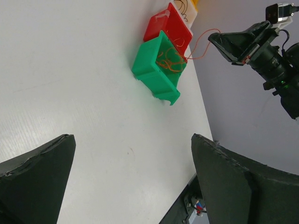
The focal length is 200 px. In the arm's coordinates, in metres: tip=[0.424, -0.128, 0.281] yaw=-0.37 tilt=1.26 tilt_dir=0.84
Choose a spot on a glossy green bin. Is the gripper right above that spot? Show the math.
Glossy green bin: at (147, 63)
Spot straight below the gripper: (14, 149)
Offset right in the image: about 0.247 m
Offset up in the image: about 0.214 m
Image right, in the arm's axes = (cos(yaw), sin(yaw)) = (cos(-0.37), sin(-0.37)) = (0.932, -0.362)
Image up, in the arm's axes = (-sin(yaw), cos(yaw)) = (0.362, 0.932)
Move = offset right * image right + offset up * image up = 0.247 * (0.932, -0.362) + 0.214 * (0.362, 0.932) = (0.308, 0.110) m
Target = tip + move = (0.424, -0.128) + (0.308, 0.110) = (0.732, -0.018) m
Distance to move = sqrt(0.308^2 + 0.110^2) = 0.327 m
Lined up (within 0.02 m)? 0.327 >= 0.02, so no
